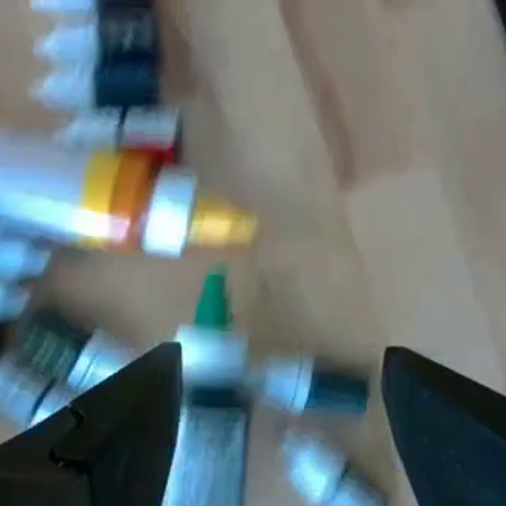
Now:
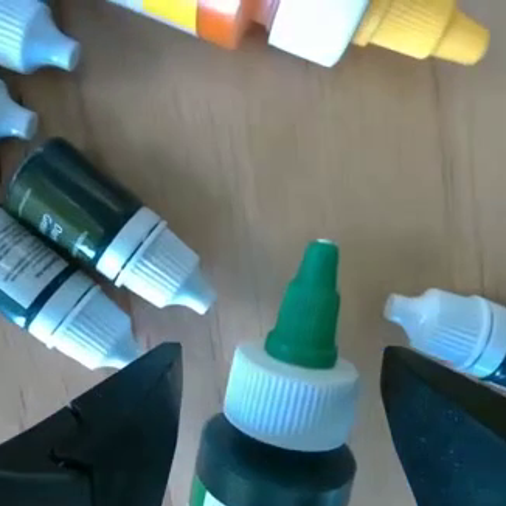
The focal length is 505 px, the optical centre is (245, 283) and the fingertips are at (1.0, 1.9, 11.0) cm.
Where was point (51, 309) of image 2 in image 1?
[44, 408]
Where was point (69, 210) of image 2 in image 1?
[54, 342]
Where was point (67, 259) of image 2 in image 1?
[49, 378]
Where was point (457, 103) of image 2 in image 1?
[258, 255]
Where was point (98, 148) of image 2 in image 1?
[65, 309]
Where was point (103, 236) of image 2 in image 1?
[76, 350]
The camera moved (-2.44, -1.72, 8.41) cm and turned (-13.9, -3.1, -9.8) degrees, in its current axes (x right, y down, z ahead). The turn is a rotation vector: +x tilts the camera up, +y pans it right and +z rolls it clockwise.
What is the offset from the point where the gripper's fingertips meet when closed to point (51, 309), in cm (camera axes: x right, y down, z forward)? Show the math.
In image 1: (44, 408)
Lens distortion: small
Without the rotation = (44, 408) rotated by (13.9, 3.1, 9.8) degrees = (72, 250)
Parallax in y = 250 - 309 = -59 px
Pixels from centre = 250 - 283 = -33 px
Depth = (focal length × move down - pixels from centre × move ahead) / parallax = (505 × (-1.72) - (-33) × 8.41) / (-59) = (-868.6 - (-277.53)) / (-59) = -591.07 / (-59) = 10.0 cm
Right of the camera = (x - centre x) × depth / focal length = (51 - 245) × 10.0 / 505 = -3.8 cm
Down from the camera = (y - centre y) × depth / focal length = (309 - 283) × 10.0 / 505 = 0.5 cm
From the fingertips = (right, down, depth) - fingertips = (-3.8, 0.5, 10.0) - (1.0, 1.9, 11.0) = (-4.8, -1.4, -1.0) cm
Between the fingers? maybe
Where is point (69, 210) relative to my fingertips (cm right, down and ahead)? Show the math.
In image 1: (54, 342)
Lens distortion: too large to triangulate
Depth ≈ 9.9 cm
Right of the camera = (x - centre x) × depth / focal length = (69 - 245) × 9.9 / 505 = -3.5 cm
Down from the camera = (y - centre y) × depth / focal length = (210 - 283) × 9.9 / 505 = -1.4 cm
From the fingertips = (right, down, depth) - fingertips = (-3.5, -1.4, 9.9) - (1.0, 1.9, 11.0) = (-4.5, -3.3, -1.1) cm
Between the fingers? no
